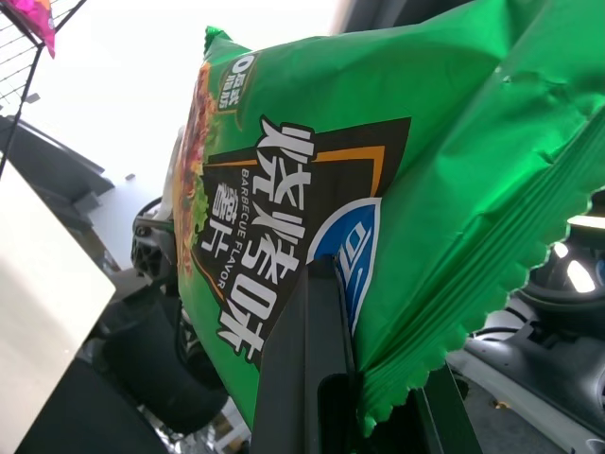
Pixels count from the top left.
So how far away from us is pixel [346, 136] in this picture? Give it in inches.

3.5 in.

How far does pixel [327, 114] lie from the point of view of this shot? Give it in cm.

9.5 cm.

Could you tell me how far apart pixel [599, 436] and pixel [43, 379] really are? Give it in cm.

49.8 cm.

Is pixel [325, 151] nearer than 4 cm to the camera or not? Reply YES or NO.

NO.

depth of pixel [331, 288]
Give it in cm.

7.5 cm.

